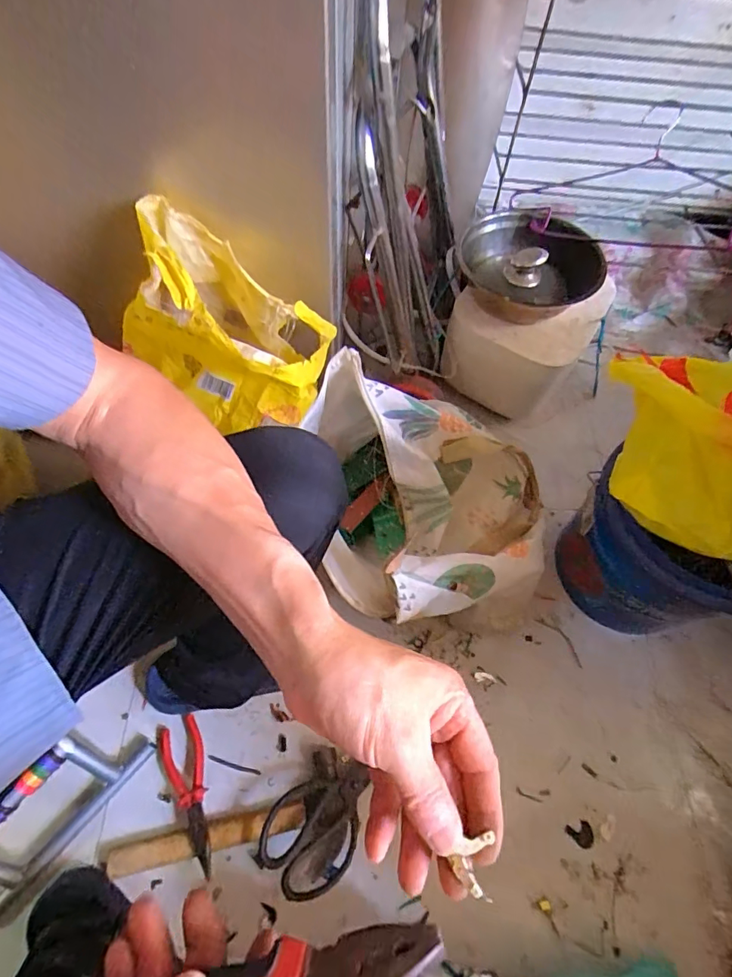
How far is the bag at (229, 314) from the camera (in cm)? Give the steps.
Edges: (135, 210), (327, 360)
True size parallel to the image plane ≈ 26.0 cm
Apparent size = √((327 - 135)² + (360 - 210)²) = 244 px
Focal length ≈ 480 px
Distance from the camera = focal length × true size / apparent size = 480 × 26.0 / 244 = 51.1 cm
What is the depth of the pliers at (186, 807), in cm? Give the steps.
Edges: (182, 720), (210, 866)
True size parallel to the image plane ≈ 19.5 cm
Apparent size = √((210 - 182)² + (866 - 720)²) = 149 px
Distance from the camera = focal length × true size / apparent size = 480 × 19.5 / 149 = 62.8 cm
